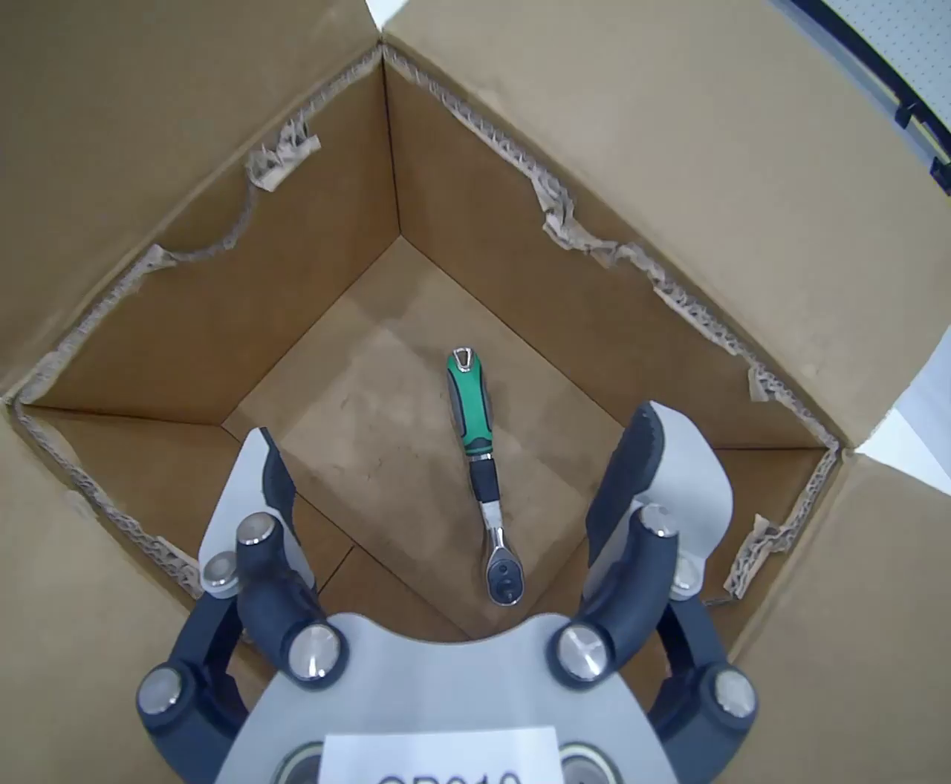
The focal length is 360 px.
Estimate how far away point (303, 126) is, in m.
0.163
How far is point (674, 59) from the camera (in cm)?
16.2
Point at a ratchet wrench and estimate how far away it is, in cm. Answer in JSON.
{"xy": [479, 461], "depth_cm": 27.5}
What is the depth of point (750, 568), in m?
0.162
